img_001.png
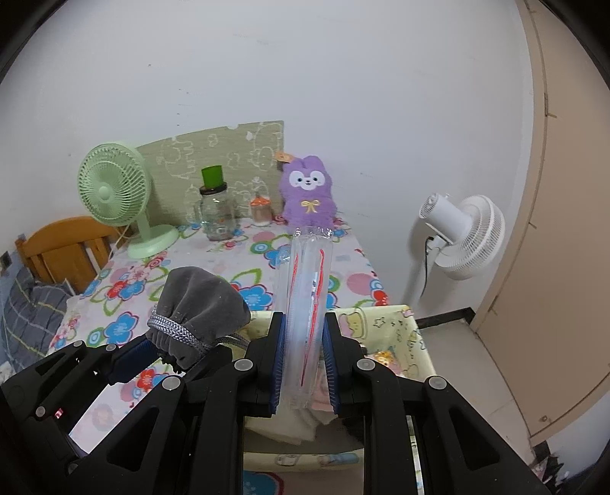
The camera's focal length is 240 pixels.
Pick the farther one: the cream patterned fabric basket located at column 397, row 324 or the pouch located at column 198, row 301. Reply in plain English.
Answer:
The more distant is the cream patterned fabric basket.
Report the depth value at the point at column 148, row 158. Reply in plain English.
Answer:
Roughly 549 mm from the viewpoint.
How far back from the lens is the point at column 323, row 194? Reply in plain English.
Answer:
The point at column 323, row 194 sits about 569 mm away.
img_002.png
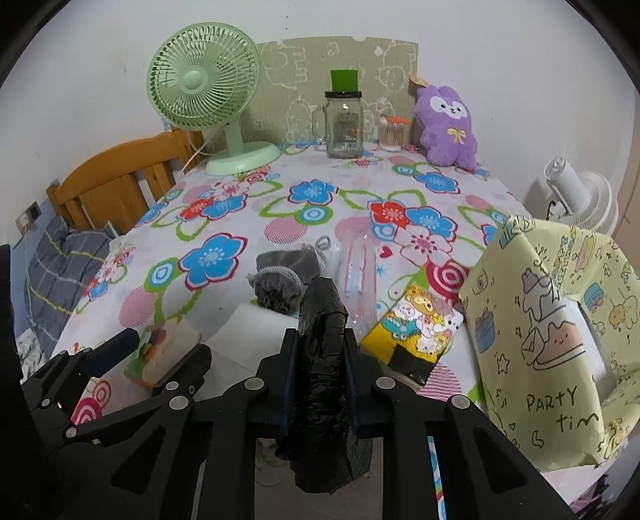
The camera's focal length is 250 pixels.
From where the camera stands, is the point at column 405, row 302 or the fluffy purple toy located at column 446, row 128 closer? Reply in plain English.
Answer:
That's the point at column 405, row 302.
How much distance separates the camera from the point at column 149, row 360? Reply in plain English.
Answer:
125 mm, roughly.
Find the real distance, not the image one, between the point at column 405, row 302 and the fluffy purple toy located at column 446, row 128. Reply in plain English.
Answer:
Around 430 mm, point to point.
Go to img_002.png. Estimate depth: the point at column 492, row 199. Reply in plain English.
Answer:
Maybe 335 mm.
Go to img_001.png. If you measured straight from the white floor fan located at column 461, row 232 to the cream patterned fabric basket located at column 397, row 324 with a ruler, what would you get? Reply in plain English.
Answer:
Somewhere around 509 mm.
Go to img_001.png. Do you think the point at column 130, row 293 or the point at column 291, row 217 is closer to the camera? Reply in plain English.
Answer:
That's the point at column 130, row 293.
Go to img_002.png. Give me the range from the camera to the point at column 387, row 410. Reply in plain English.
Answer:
The camera is 68 mm from the point at column 387, row 410.
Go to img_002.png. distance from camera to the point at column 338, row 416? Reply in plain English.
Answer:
Approximately 90 mm.
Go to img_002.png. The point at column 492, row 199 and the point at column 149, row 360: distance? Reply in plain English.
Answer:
My estimate is 499 mm.
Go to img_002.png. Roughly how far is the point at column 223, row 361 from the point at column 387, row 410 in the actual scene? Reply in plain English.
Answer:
I'd say 118 mm.
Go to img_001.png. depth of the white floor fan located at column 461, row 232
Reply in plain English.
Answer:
Somewhere near 573 mm.
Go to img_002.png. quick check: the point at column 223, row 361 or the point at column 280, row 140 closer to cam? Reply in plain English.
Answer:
Closer: the point at column 223, row 361
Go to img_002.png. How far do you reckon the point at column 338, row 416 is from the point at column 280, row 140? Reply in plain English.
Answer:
Looks like 628 mm.
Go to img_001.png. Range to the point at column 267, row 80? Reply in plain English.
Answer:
Roughly 484 mm from the viewpoint.
